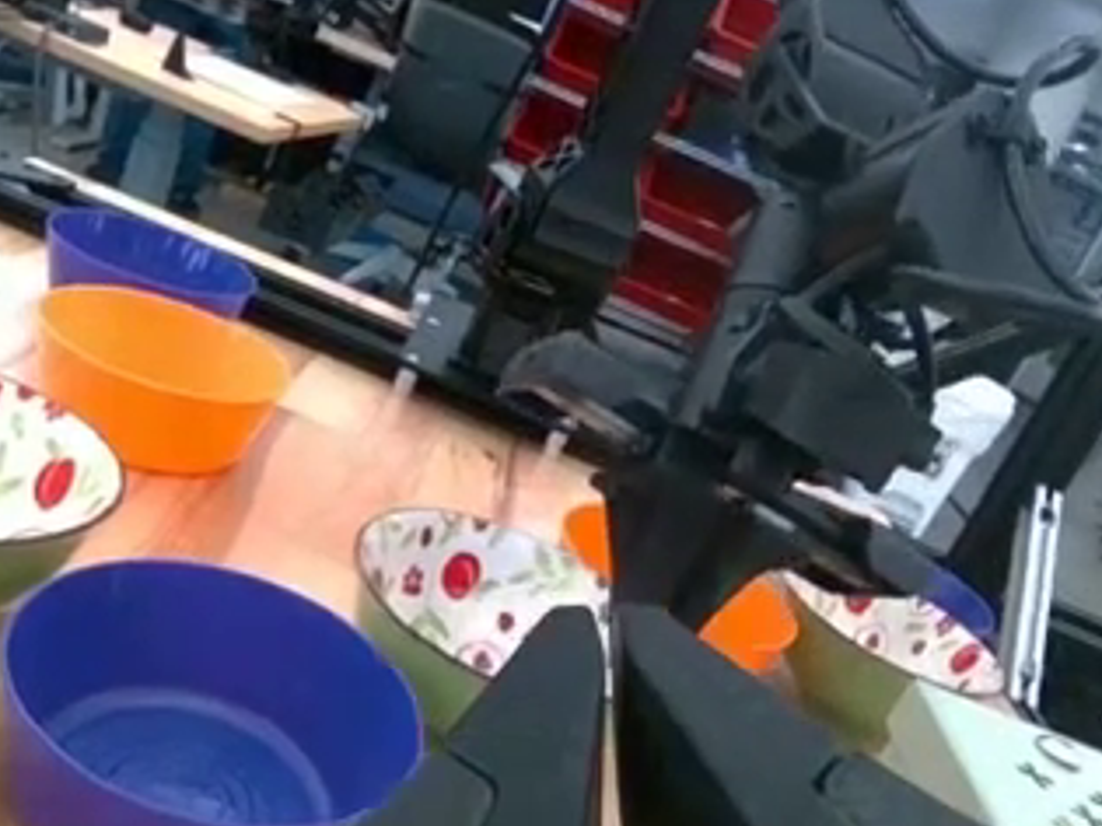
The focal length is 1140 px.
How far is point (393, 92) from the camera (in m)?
3.42
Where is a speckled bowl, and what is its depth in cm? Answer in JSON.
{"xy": [467, 579], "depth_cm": 47.2}
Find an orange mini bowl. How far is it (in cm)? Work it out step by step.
Position in the image: (169, 400)
Endpoints: (41, 346), (263, 421)
Size in the image = sqrt((263 - 41)^2 + (421 - 346)^2) = 234 px
True size: about 9.9 cm
Depth = focal length * true size / size in the image = 1140 * 9.9 / 234 = 48.2 cm
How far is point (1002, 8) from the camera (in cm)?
434.8
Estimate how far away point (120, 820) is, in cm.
26.9
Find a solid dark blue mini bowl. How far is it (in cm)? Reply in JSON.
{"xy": [117, 250], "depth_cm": 65.1}
